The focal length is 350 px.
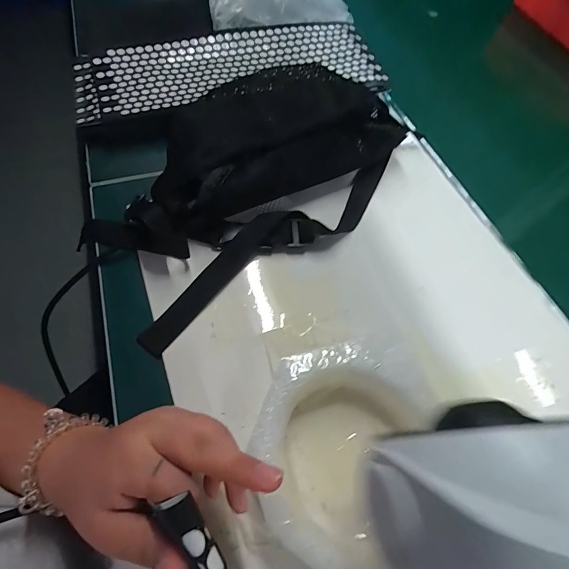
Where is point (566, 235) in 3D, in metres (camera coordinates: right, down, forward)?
(0.638, -0.112, 0.858)

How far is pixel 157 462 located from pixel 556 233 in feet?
3.27

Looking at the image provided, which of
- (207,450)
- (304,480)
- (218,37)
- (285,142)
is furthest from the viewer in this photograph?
(218,37)

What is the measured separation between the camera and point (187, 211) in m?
0.31

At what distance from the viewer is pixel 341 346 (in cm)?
26.6

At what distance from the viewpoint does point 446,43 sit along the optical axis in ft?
5.49

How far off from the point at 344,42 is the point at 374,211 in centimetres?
27.8

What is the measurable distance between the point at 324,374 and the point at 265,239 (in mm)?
140

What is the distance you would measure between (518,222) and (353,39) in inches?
24.07

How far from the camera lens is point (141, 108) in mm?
385

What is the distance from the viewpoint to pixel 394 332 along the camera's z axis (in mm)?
315

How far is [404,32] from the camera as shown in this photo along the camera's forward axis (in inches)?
64.73

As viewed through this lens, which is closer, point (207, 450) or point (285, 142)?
point (207, 450)

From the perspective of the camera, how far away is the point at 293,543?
0.20 metres

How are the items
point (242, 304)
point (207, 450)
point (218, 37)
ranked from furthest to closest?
point (218, 37), point (242, 304), point (207, 450)

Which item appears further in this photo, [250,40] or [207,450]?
[250,40]

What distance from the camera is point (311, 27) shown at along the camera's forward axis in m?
0.48

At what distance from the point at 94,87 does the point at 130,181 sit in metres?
0.14

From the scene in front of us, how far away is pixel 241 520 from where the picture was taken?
0.23 m

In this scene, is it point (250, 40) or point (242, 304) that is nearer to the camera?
point (242, 304)

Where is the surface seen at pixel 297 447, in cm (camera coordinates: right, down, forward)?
(0.8, 11.8, 25.8)

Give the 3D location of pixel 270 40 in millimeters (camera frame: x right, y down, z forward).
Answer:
(-20, -324, 460)

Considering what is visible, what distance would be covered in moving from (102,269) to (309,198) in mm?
220
